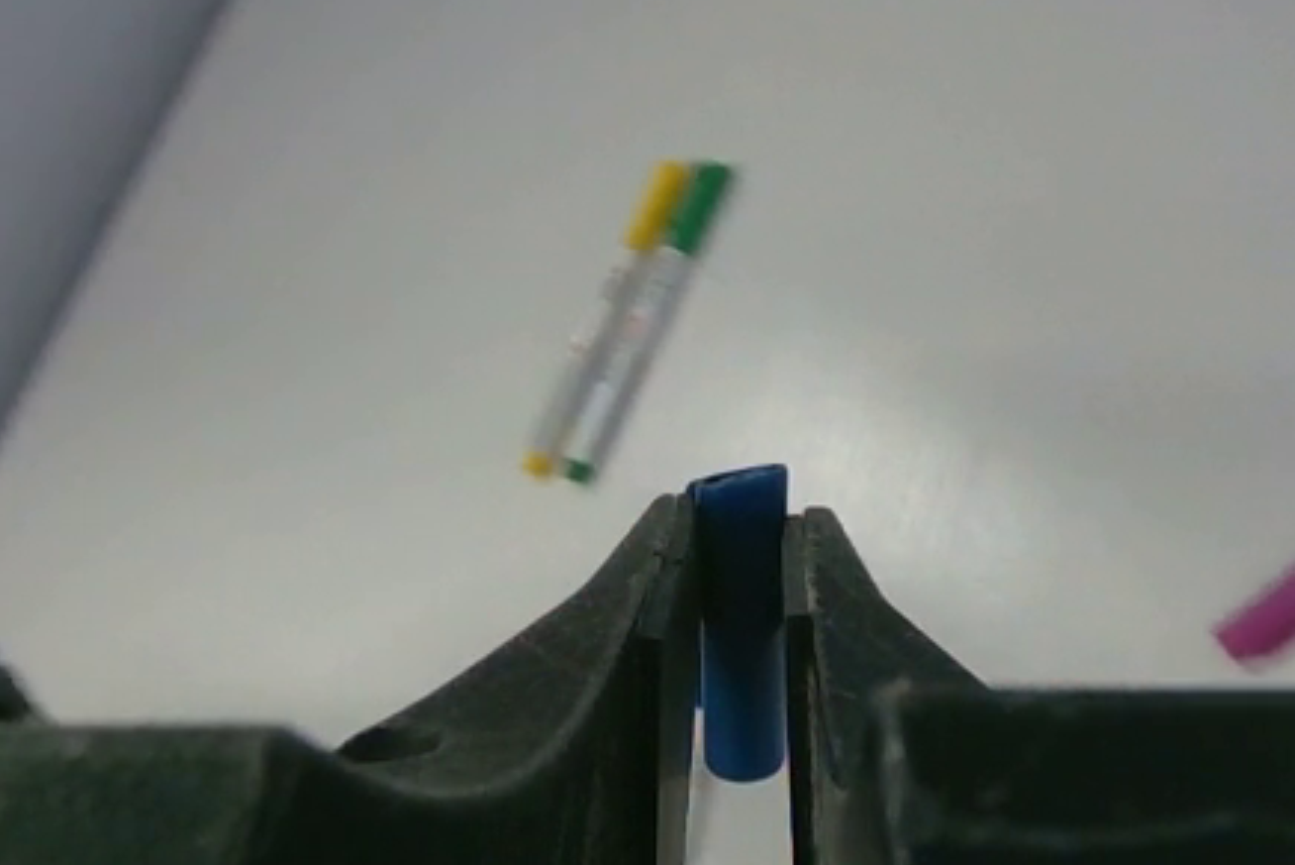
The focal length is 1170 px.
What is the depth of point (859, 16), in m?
0.480
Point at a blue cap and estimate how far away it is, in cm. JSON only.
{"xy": [744, 625], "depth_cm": 14.7}
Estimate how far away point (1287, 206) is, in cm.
35.8
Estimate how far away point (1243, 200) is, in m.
0.366
